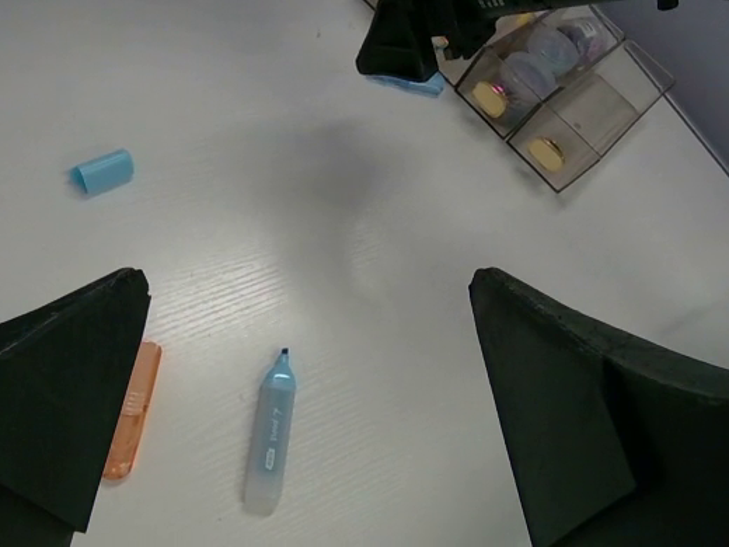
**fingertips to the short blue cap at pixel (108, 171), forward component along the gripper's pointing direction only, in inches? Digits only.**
8.0

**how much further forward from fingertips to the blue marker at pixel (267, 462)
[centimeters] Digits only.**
1.8

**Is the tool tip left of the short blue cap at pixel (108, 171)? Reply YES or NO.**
NO

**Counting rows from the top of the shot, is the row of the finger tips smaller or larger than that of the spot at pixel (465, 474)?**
smaller

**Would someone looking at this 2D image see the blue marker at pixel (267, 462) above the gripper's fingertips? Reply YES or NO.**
NO

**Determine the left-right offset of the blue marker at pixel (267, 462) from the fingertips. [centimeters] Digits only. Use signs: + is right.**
-3.4

